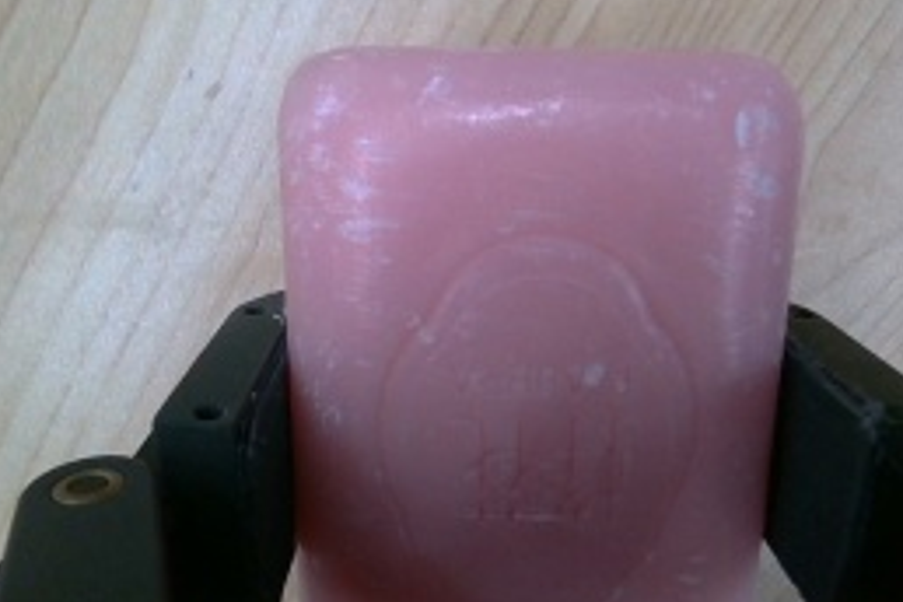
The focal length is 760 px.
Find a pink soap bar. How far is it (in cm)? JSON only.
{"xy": [540, 197], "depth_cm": 6.3}
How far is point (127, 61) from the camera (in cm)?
11.4
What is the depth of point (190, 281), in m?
0.124
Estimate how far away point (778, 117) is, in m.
0.063
